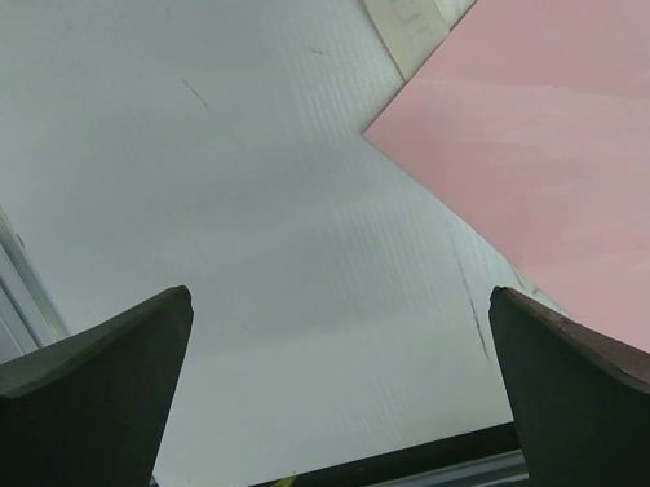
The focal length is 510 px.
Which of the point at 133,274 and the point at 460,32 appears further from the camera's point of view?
the point at 133,274

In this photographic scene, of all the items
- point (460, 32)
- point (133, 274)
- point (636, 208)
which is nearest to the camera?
point (460, 32)

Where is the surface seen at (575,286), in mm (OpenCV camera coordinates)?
(123, 21, 242)

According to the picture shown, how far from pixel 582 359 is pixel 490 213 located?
0.493ft

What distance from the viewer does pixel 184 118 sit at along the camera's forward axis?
0.227 metres

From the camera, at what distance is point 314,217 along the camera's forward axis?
239 millimetres

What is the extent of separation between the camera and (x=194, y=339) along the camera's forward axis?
268 mm

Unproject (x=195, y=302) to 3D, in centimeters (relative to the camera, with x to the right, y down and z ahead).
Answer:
(-6.5, 3.0, 26.0)

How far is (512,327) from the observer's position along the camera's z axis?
12.7 cm

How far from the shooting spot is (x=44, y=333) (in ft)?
0.896

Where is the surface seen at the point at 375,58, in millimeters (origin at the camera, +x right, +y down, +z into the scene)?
(21, -78, 212)

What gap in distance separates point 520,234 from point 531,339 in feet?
0.431

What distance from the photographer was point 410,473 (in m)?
0.299

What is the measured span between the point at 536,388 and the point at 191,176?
17.7cm

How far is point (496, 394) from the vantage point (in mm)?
268

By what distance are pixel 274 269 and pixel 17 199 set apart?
0.127 m

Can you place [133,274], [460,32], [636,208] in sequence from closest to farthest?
[460,32]
[636,208]
[133,274]

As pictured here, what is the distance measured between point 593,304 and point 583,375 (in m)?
0.178

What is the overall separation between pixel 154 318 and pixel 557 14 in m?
0.192

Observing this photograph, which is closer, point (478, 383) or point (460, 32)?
point (460, 32)

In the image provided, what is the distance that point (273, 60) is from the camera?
0.215 metres

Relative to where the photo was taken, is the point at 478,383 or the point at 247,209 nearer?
the point at 247,209

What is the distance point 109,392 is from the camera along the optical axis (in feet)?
0.327
